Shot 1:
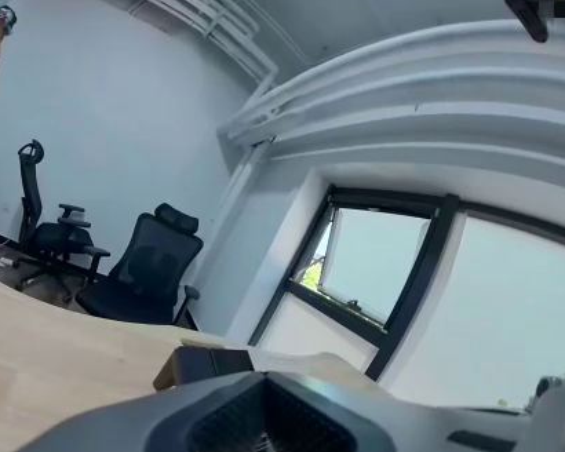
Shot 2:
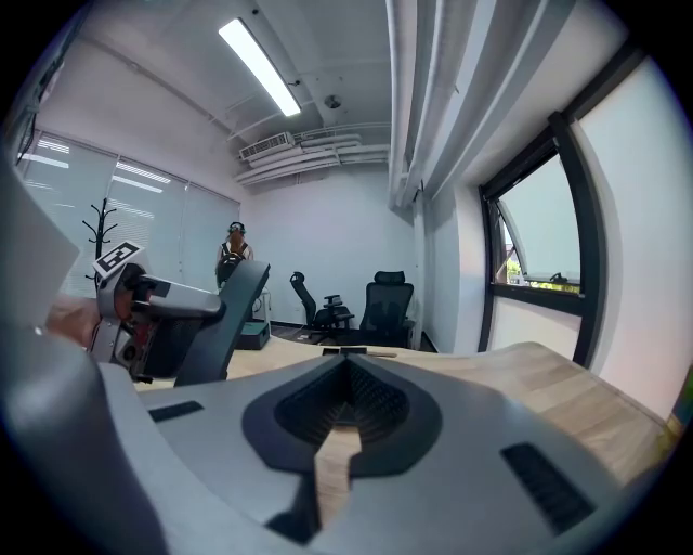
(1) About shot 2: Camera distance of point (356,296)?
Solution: 8.0 feet
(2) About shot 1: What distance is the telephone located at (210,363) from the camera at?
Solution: 0.7 feet
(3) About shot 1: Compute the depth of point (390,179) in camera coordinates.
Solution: 4.1 feet
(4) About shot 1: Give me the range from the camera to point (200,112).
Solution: 6.6 feet
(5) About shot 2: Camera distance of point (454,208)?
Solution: 3.9 feet
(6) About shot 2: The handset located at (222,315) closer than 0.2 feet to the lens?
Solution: nope
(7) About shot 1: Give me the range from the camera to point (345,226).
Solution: 5.5 feet
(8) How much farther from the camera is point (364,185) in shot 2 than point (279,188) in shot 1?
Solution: 2.0 feet
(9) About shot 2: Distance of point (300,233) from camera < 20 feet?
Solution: yep
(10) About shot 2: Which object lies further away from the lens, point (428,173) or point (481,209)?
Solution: point (428,173)
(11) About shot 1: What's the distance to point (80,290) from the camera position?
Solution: 2.2 feet
